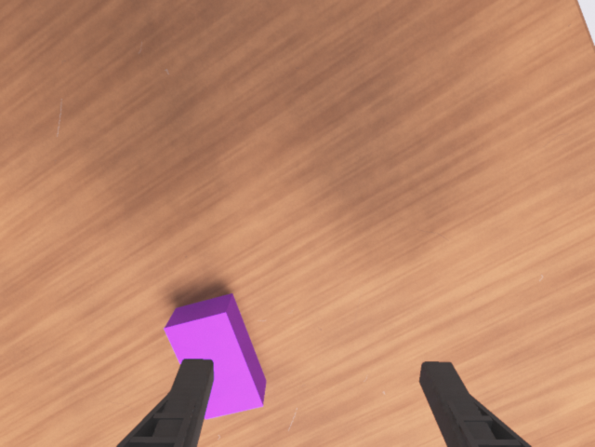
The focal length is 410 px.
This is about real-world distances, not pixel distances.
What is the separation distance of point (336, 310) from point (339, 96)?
0.08 meters

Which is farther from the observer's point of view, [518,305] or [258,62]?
[518,305]

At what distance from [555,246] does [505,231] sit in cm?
2.0

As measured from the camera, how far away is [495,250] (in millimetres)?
154

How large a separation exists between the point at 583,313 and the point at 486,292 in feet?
0.13

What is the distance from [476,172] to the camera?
14.5 centimetres

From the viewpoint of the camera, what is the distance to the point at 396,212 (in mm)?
150

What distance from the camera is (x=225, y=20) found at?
0.13m

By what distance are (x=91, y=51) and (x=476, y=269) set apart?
15.5cm

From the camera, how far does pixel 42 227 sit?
0.509 ft

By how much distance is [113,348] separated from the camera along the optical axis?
0.17m

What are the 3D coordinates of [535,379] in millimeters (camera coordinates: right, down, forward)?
(98, 64, 172)

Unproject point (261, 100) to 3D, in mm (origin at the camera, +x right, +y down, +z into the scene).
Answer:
(-12, -41, 139)

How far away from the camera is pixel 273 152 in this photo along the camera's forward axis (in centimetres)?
14.4

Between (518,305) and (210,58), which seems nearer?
(210,58)

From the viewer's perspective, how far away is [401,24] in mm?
131
